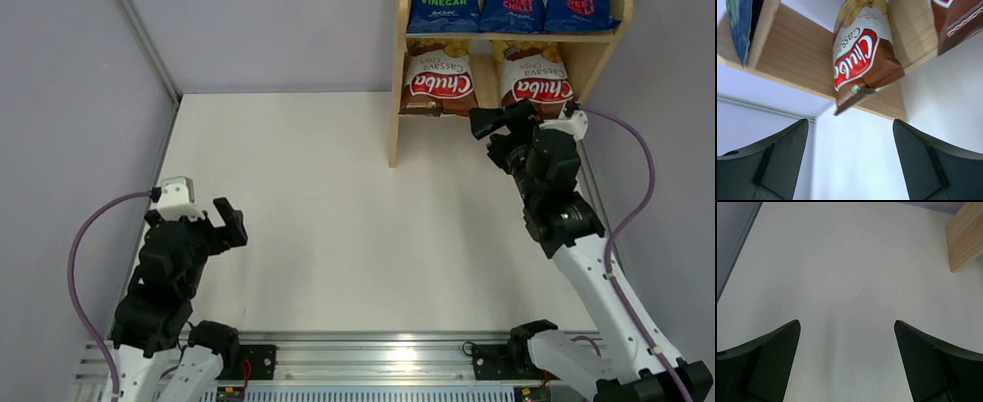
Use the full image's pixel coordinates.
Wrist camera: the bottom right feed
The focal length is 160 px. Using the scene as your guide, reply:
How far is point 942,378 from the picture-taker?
0.249 feet

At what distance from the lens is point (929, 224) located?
22.59 inches

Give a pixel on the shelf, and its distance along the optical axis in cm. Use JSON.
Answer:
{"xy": [966, 239], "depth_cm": 46.3}

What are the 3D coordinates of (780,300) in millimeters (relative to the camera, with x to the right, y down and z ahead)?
(-170, -7, 388)

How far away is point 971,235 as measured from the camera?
448 millimetres

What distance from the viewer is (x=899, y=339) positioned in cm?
14.0

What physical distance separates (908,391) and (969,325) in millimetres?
258

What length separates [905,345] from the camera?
125mm

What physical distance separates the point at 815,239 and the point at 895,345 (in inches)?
14.37

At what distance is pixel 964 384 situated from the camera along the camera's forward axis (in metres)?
0.062

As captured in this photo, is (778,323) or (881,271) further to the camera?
(881,271)

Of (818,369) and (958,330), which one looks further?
(958,330)

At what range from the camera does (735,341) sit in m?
0.339

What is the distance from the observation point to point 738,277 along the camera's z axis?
1.290 ft

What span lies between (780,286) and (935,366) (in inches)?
15.52

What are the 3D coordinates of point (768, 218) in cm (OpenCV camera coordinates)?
(-24.2, -25.1, 47.4)

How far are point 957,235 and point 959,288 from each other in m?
0.169

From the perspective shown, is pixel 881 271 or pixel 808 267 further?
pixel 881 271
